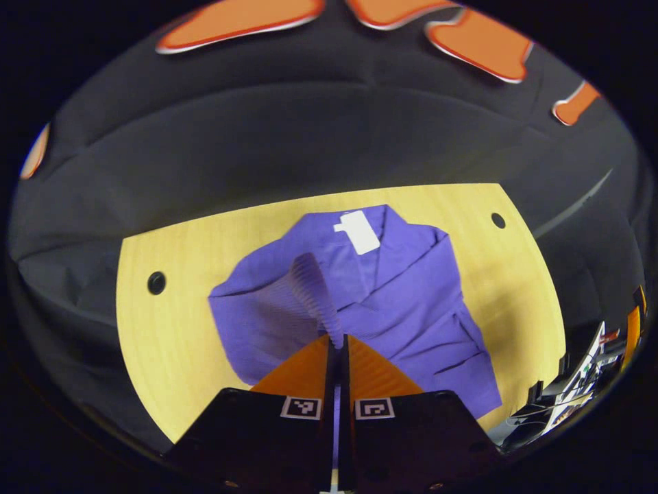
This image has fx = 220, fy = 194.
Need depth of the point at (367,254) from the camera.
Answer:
About 43.2 centimeters.
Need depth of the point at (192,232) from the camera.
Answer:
About 44.4 centimeters.
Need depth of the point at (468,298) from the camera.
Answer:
About 39.7 centimeters.
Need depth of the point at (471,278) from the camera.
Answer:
About 42.0 centimeters.
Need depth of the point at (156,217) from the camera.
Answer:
About 35.5 centimeters.
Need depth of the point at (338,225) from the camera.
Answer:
About 45.8 centimeters.
